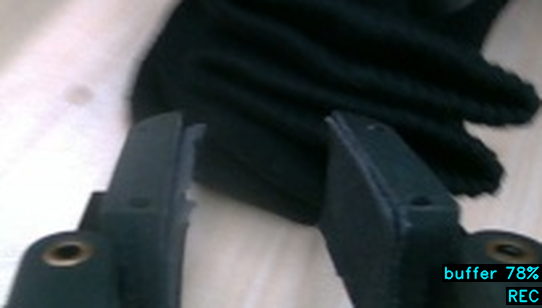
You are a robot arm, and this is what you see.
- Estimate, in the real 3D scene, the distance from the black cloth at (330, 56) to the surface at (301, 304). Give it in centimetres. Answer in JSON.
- {"value_cm": 6.2}
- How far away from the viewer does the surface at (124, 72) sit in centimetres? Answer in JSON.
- {"value_cm": 15.5}
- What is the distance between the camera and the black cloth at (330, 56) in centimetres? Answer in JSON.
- {"value_cm": 11.4}
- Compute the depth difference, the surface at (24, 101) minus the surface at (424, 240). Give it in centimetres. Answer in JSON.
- {"value_cm": 7.0}
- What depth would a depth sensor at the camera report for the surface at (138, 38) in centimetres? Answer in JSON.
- {"value_cm": 16.1}
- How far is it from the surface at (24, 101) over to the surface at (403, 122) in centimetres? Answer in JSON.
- {"value_cm": 9.3}
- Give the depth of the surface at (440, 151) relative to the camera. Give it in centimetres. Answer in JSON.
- {"value_cm": 11.5}
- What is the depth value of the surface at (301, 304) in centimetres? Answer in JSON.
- {"value_cm": 14.1}
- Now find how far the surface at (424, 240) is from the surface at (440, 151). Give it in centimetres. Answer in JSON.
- {"value_cm": 4.8}
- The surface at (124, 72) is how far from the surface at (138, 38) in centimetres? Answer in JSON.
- {"value_cm": 1.3}
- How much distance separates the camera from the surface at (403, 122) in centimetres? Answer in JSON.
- {"value_cm": 11.6}
